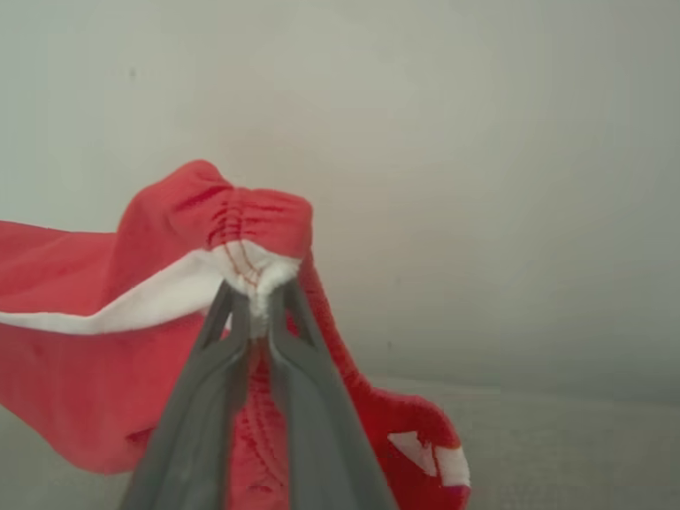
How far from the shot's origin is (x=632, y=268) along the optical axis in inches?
13.55

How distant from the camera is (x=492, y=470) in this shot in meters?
0.272

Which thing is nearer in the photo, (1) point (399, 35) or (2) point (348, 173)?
(1) point (399, 35)

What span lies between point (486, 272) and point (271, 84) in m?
0.237

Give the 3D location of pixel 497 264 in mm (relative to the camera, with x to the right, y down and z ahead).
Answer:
(127, 8, 377)

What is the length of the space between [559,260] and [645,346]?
4.04 inches

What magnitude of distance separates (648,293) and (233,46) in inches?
14.52

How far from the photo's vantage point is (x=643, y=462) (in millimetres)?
260

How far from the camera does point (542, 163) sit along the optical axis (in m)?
0.324

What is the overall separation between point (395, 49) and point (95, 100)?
0.296 metres

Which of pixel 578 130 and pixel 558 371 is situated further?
pixel 558 371

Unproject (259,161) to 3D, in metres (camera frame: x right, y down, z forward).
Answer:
(-0.074, -0.086, 0.394)

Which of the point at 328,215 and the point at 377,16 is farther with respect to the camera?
the point at 328,215

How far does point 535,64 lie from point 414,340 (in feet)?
0.864

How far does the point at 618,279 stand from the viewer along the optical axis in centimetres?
35.3

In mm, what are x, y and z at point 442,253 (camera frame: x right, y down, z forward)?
(86, -1, 387)

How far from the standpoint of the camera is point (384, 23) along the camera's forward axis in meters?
0.306

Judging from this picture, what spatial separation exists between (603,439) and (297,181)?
290 mm

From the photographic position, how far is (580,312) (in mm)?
377

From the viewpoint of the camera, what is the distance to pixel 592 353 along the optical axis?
1.290 feet

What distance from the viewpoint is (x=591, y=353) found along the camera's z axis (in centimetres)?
39.4
